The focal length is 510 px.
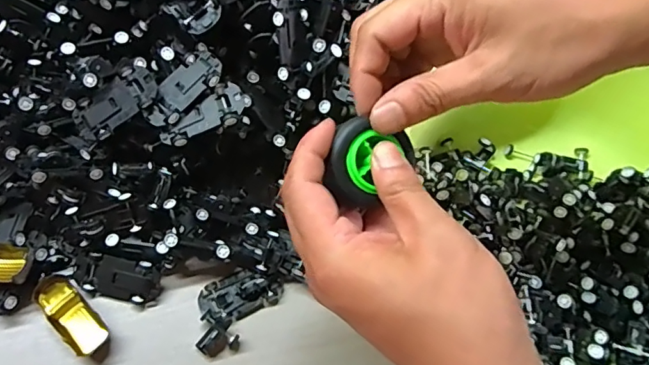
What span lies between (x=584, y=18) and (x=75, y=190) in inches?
12.68

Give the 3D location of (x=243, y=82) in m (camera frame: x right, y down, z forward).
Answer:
(-0.063, -0.077, 0.378)

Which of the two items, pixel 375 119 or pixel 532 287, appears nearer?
pixel 375 119

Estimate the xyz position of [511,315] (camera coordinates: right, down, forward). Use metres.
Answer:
(0.073, 0.053, 0.220)

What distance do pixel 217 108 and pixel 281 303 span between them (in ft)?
0.518

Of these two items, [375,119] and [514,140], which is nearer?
[375,119]

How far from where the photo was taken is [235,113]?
1.127ft

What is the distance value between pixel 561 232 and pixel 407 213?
0.817 ft

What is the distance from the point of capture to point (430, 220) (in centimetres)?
23.6

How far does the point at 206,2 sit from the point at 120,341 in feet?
0.828

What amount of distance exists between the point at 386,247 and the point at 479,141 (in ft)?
0.836

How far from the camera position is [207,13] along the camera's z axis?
0.341m

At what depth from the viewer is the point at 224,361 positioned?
367 millimetres

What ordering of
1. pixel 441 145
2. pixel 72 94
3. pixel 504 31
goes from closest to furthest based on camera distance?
1. pixel 504 31
2. pixel 72 94
3. pixel 441 145

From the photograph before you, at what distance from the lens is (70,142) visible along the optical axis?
35.0 centimetres

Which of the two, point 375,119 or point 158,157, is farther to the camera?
point 158,157

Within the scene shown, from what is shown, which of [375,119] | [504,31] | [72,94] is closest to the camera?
[504,31]

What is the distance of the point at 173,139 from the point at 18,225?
14.3 centimetres

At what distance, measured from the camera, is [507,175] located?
458mm

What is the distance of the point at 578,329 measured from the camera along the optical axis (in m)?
0.404

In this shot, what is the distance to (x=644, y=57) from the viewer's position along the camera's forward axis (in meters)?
0.260

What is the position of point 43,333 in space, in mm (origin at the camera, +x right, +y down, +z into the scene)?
(-206, 111, 348)

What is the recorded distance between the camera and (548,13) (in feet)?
0.798
